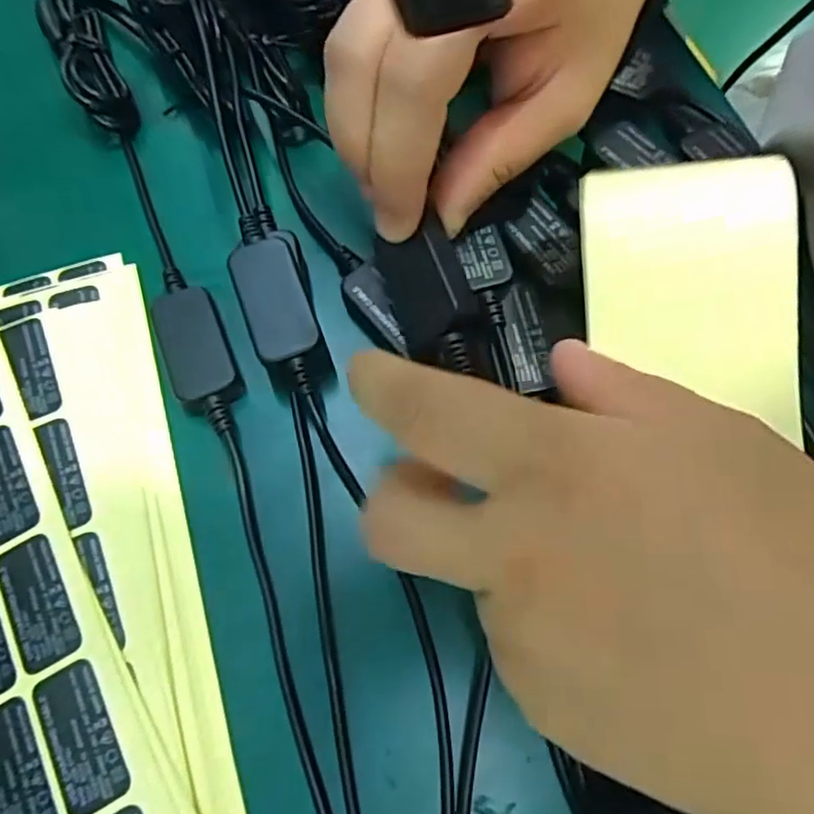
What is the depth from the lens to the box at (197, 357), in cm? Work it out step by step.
Opposite edges: (163, 292), (202, 410)
True span across the view ≈ 4.2 cm
Span in the image = √((202 − 163)² + (410 − 292)²) = 124 px
Focal length ≈ 630 px
Depth = focal length × true span / span in the image = 630 × 4.2 / 124 = 21.3 cm
